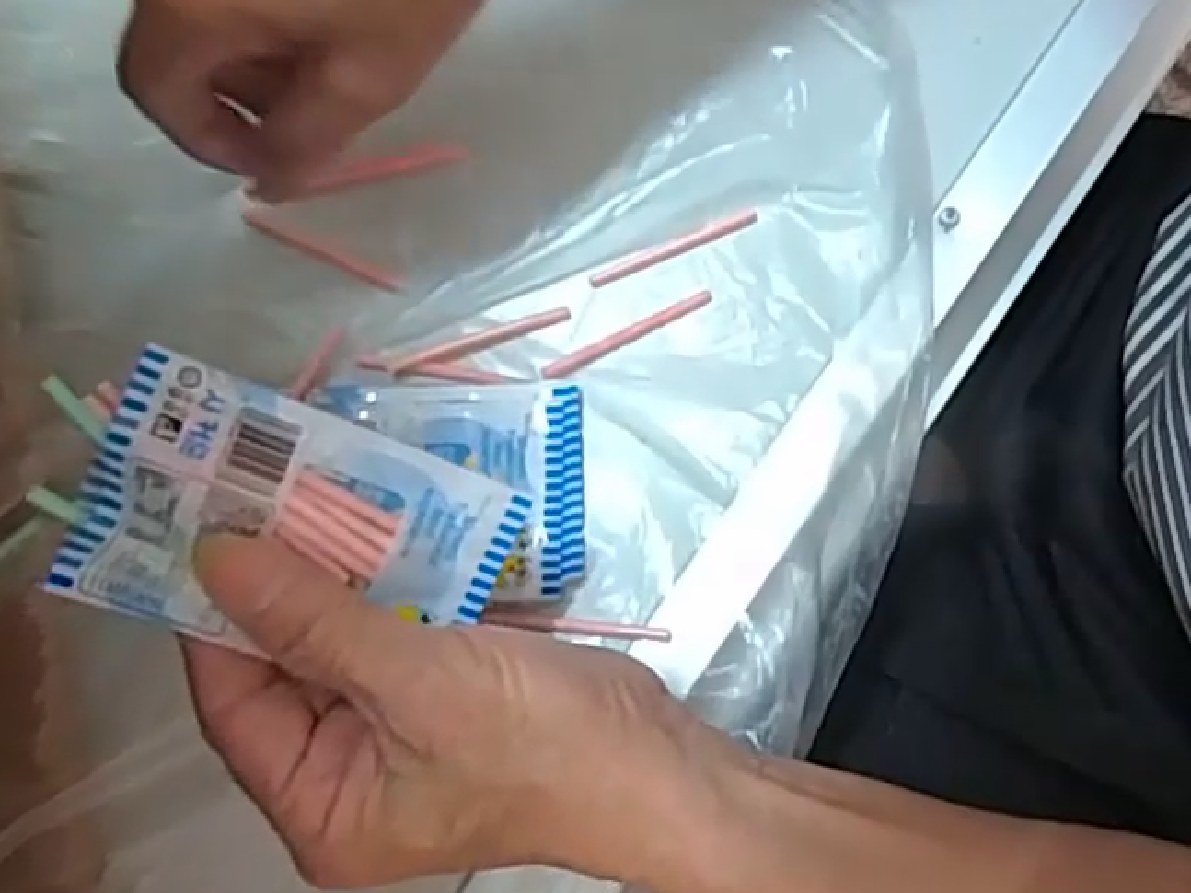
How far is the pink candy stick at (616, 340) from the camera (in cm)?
38.2
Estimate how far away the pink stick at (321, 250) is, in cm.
38.3
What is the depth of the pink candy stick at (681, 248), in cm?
39.2
